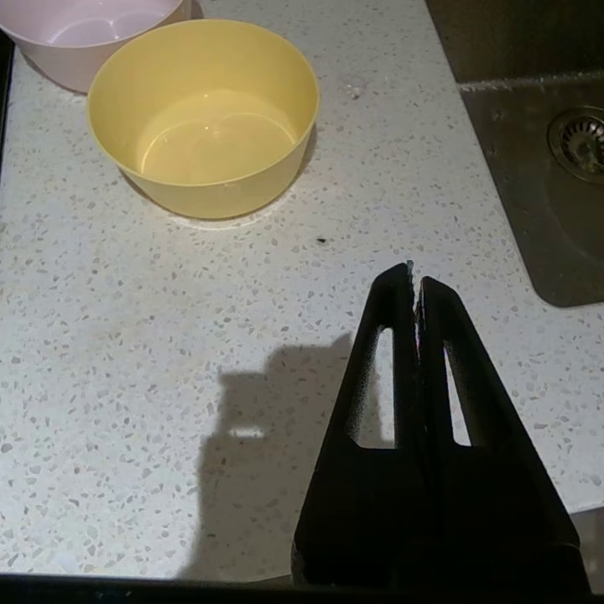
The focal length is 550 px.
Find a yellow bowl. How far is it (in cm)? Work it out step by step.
Pixel: (205, 118)
Endpoints: (137, 37), (287, 187)
Apparent size = √((287 − 137)² + (187 − 37)²) = 212 px
Actual size ≈ 12.1 cm
Depth = focal length × actual size ÷ apparent size = 550 × 12.1 ÷ 212 = 31.4 cm
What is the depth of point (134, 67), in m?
0.308
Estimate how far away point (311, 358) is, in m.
0.277
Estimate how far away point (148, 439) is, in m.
0.256
